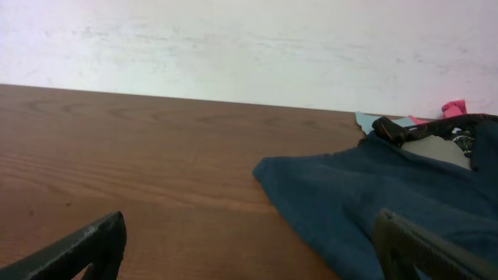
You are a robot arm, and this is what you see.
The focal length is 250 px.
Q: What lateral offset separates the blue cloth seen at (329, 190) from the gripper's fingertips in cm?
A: right: 10.6 centimeters
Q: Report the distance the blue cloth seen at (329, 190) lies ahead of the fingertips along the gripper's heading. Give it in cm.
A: 19.9 centimeters
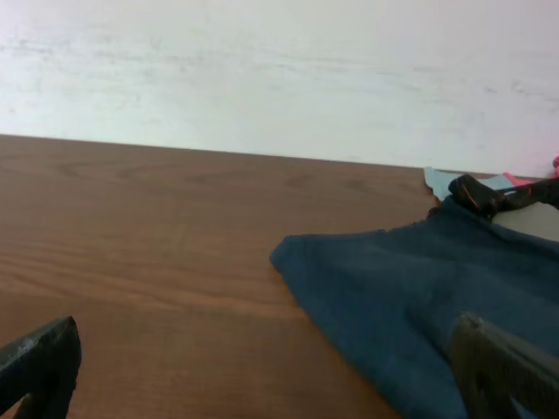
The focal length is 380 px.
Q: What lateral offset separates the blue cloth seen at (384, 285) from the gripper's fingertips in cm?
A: right: 10.6 centimeters
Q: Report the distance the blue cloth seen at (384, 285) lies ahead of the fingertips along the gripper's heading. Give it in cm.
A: 19.7 centimeters
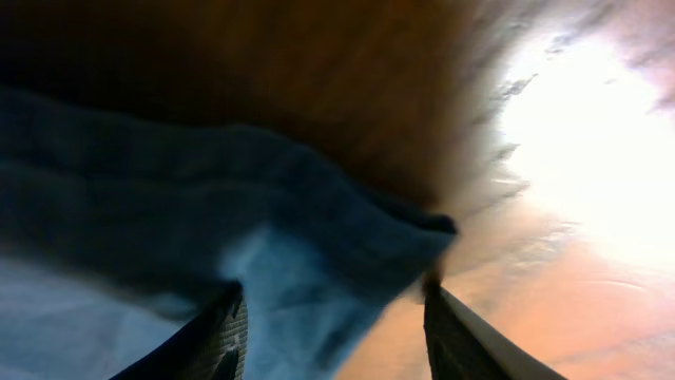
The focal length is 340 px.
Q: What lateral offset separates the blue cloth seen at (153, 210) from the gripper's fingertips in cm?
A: left: 4.4 centimeters
